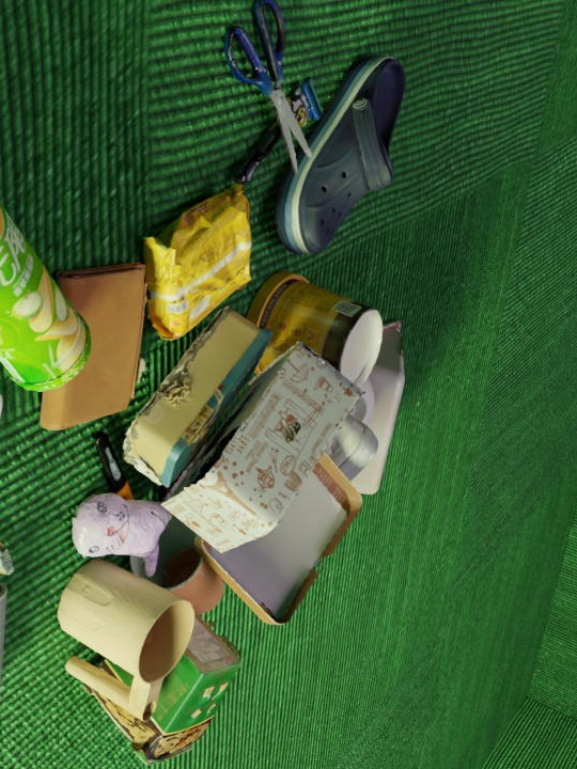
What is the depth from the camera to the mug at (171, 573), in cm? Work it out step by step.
Edge pixels: (159, 539), (220, 602)
Real size across the line of sight ≈ 9.2 cm
Size in pixels = √((220 - 159)² + (602 - 539)²) = 88 px
Focal length ≈ 980 px
Depth = focal length × real size / size in pixels = 980 × 9.2 / 88 = 102.5 cm
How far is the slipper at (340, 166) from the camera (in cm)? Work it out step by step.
Edge pixels: (400, 63), (295, 252)
Real size across the line of sight ≈ 22.9 cm
Size in pixels = √((400 - 295)² + (252 - 63)²) = 216 px
Depth = focal length × real size / size in pixels = 980 × 22.9 / 216 = 103.9 cm
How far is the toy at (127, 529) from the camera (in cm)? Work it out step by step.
Edge pixels: (72, 518), (158, 542)
Real size across the line of sight ≈ 8.4 cm
Size in pixels = √((158 - 72)² + (542 - 518)²) = 89 px
Depth = focal length × real size / size in pixels = 980 × 8.4 / 89 = 92.5 cm
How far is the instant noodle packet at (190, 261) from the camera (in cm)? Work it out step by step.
Edge pixels: (242, 185), (161, 337)
Real size across the line of sight ≈ 15.7 cm
Size in pixels = √((242 - 161)² + (337 - 185)²) = 172 px
Depth = focal length × real size / size in pixels = 980 × 15.7 / 172 = 89.5 cm
